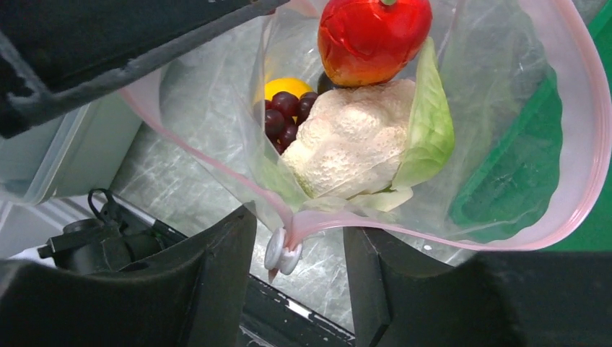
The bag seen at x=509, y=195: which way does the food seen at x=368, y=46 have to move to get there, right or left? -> right
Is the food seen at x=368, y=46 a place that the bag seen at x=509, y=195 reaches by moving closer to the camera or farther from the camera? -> closer
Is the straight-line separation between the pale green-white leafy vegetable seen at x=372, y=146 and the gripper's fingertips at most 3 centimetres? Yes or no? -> No.
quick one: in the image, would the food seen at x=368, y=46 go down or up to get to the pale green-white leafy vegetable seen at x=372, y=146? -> down
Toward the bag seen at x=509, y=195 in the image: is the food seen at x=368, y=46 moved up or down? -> down
